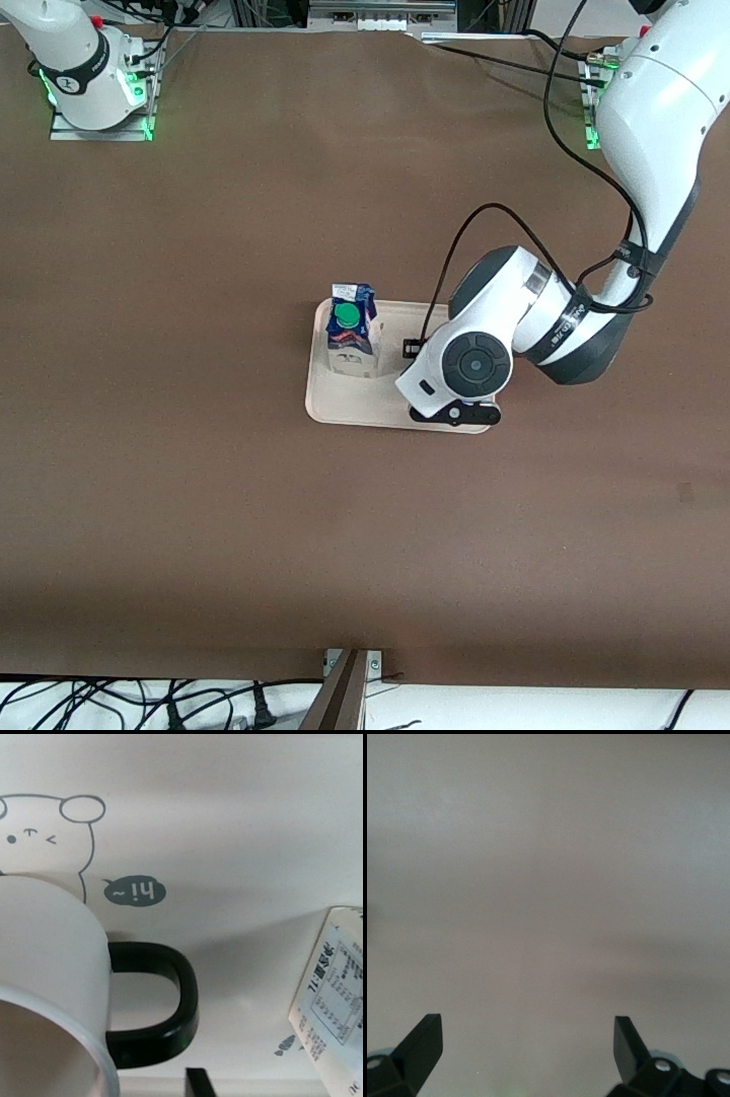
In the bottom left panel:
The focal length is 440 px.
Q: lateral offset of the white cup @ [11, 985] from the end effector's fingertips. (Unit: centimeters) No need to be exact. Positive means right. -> -2
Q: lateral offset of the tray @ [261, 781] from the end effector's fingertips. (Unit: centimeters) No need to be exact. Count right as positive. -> 7
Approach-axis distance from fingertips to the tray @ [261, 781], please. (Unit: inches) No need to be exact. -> 1
